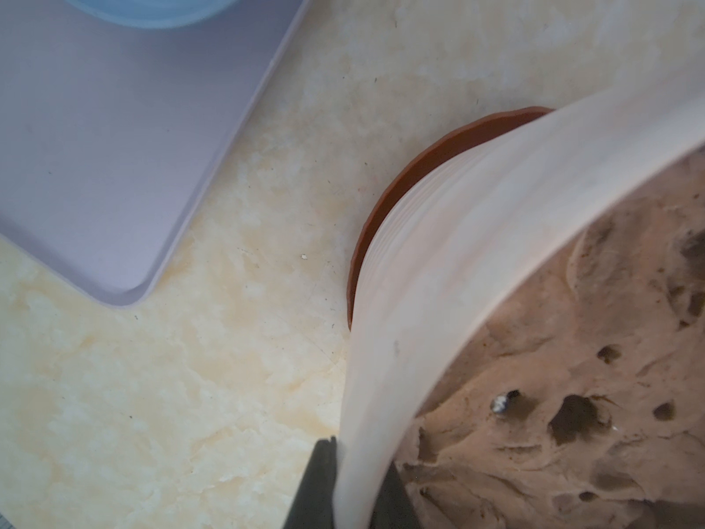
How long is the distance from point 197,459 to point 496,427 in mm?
285

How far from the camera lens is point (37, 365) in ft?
0.776

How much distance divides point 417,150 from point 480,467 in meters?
0.162

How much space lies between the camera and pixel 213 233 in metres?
0.207

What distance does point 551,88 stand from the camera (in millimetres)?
185

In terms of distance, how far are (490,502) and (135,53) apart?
275mm

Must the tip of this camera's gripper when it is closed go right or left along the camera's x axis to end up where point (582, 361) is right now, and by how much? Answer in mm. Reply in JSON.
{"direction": "right", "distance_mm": 72}

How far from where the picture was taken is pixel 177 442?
0.855 ft

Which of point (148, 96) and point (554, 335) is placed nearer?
point (554, 335)

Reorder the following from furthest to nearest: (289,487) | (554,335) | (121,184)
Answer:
1. (289,487)
2. (121,184)
3. (554,335)

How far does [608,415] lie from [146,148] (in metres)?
0.260

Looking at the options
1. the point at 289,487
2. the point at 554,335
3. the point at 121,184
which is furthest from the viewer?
the point at 289,487

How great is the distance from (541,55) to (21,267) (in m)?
0.378

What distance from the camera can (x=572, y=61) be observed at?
18.2 centimetres

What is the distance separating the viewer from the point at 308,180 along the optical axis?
7.80 inches

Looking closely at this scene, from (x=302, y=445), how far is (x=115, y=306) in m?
0.188

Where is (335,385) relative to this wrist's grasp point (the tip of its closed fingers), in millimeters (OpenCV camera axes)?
(-10, 41, 150)

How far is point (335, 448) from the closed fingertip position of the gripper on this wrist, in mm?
26

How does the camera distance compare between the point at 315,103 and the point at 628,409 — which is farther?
the point at 315,103

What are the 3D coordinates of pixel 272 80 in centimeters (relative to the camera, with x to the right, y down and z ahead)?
(-4.9, -10.4, 18.2)

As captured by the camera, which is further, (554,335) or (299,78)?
(299,78)

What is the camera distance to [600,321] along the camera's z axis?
8.7 cm

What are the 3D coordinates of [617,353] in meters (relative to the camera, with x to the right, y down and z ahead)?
(0.076, 0.024, 0.088)

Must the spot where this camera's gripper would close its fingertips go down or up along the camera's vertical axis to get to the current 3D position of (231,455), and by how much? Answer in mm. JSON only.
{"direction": "down", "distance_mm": 113}

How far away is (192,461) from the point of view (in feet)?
0.876

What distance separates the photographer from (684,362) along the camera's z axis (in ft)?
0.288

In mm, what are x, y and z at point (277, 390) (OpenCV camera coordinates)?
(-64, 101, 244)
